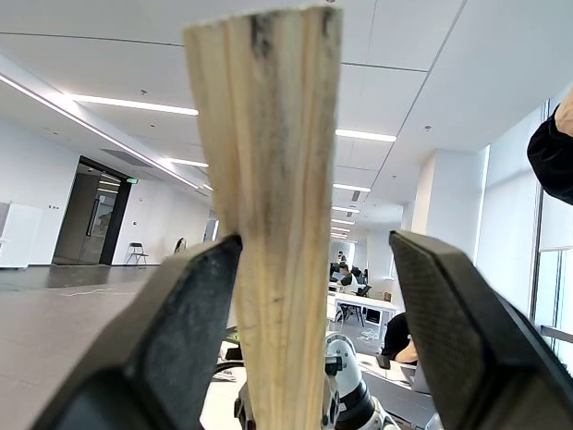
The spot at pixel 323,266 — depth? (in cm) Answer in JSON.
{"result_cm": 10.2}
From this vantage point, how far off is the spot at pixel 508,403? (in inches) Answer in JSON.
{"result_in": 1.7}
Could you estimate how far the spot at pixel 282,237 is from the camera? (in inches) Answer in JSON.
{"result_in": 3.8}
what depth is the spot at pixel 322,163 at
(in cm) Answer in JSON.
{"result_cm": 9.0}
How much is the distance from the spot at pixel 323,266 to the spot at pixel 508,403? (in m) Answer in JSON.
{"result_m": 0.064}
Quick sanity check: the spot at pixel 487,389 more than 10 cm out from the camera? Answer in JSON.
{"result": false}
